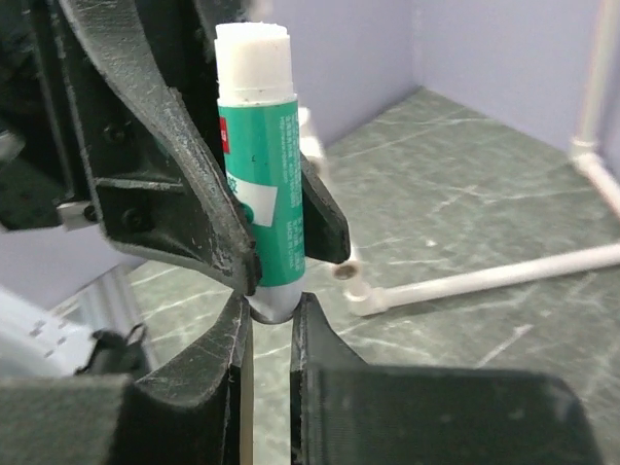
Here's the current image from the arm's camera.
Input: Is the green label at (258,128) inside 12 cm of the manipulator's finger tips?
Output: Yes
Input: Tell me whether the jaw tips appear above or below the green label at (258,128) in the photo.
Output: Below
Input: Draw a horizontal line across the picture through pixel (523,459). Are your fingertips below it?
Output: No
